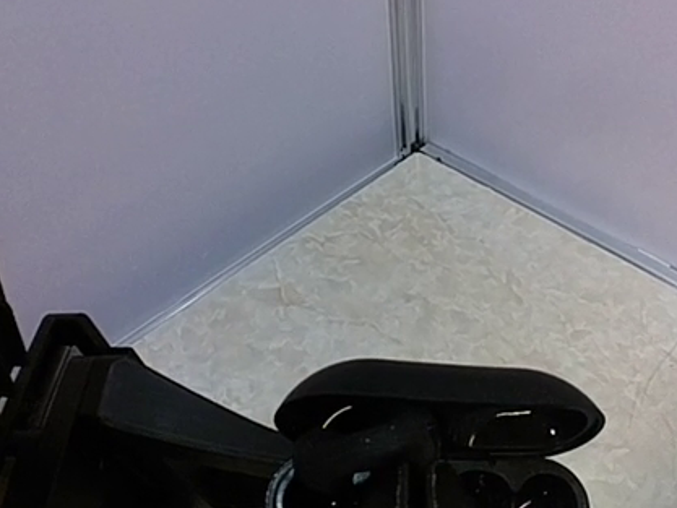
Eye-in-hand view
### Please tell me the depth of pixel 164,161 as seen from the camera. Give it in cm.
56.4 centimetres

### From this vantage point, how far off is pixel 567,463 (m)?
0.423 metres

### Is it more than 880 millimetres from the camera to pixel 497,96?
no

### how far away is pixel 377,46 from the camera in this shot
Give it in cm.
68.0 centimetres

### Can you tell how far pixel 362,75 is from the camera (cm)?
69.0 centimetres

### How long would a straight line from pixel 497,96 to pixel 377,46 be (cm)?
17.0 centimetres

